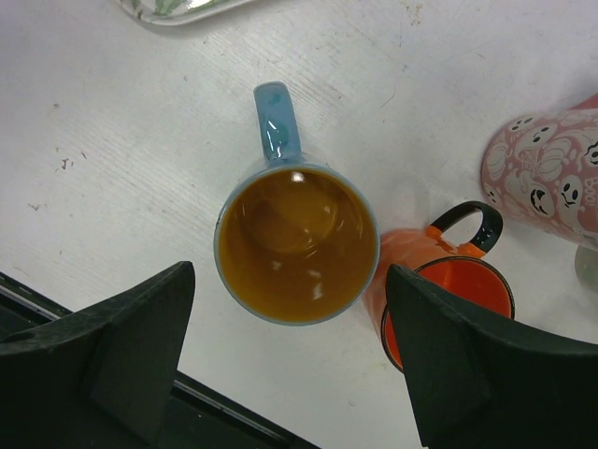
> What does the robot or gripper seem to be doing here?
Probably reaching to pick up a mug
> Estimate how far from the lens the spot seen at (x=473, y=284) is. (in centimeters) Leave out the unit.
26.5
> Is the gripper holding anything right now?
Nothing clearly in its grip
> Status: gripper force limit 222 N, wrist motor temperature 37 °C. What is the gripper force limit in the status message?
222 N
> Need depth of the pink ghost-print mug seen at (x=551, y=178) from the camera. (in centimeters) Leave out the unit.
21.6
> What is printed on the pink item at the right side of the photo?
It has white pumpkins and ghosts with dark smiling faces printed on it.
